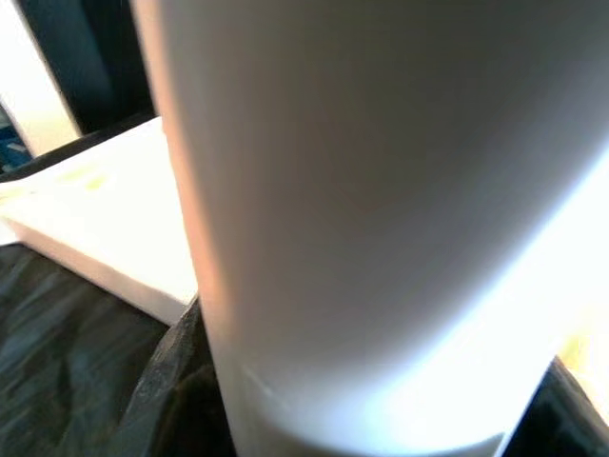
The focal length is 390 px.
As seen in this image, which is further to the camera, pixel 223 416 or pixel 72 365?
pixel 72 365

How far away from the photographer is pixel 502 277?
52mm

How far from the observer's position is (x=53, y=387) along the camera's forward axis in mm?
195

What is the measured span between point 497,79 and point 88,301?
10.64 inches

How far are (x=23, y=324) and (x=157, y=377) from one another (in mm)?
232

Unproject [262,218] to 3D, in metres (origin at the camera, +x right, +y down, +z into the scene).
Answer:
(-0.006, -0.001, 0.052)

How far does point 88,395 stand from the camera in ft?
0.621

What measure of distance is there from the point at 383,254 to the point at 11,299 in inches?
11.62

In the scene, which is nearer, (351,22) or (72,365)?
(351,22)

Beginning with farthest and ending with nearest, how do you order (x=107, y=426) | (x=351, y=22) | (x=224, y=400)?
(x=107, y=426)
(x=224, y=400)
(x=351, y=22)

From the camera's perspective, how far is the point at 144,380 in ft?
0.208

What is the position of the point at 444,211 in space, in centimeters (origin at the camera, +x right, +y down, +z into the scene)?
(1.7, -0.2, 4.7)

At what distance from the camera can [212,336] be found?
0.211 ft

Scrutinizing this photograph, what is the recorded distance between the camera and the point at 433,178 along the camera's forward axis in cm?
4.5

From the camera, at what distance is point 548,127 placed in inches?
1.70

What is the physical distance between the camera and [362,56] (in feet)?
0.136

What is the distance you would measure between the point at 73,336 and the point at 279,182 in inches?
9.08

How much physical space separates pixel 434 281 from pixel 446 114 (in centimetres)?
2.2

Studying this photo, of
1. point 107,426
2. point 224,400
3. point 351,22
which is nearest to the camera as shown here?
point 351,22

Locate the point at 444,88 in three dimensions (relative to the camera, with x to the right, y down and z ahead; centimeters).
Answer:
(1.5, -1.5, 4.2)

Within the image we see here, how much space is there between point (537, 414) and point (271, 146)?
0.060 metres

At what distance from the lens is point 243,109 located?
0.155 ft

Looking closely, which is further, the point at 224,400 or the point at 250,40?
the point at 224,400
